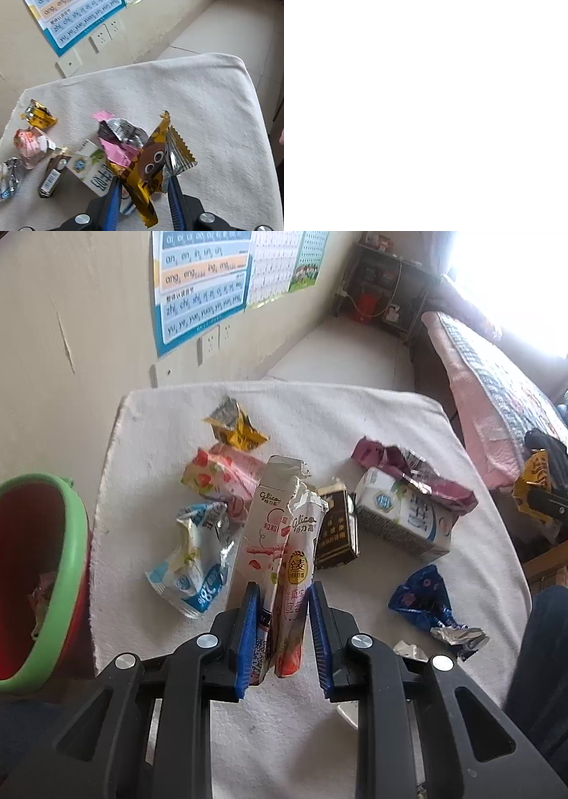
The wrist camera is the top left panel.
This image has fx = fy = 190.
Operator: What depth does the camera see the crumpled gold wrapper located at x=146, y=169 at?
A. 6 centimetres B. 24 centimetres C. 12 centimetres D. 3 centimetres
Robot: C. 12 centimetres
Operator: How far does the camera sit from the spot at pixel x=228, y=87?
A. 31 centimetres B. 54 centimetres
Robot: A. 31 centimetres
Operator: How distant is the crumpled gold wrapper located at x=146, y=169 from the spot at pixel x=87, y=166?
A. 15 centimetres B. 7 centimetres C. 2 centimetres D. 4 centimetres
Robot: A. 15 centimetres
Operator: In this photo, does the spot at pixel x=117, y=4 lie less than 50 centimetres from the point the shot was taken from?
A. No B. Yes
Robot: A. No
